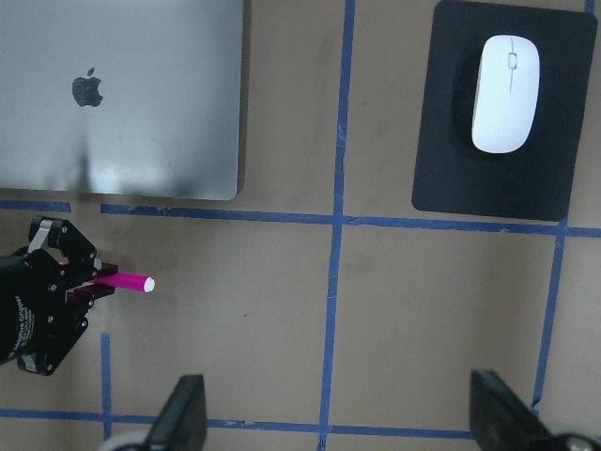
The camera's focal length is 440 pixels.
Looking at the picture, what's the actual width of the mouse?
around 60 mm

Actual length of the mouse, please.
around 113 mm

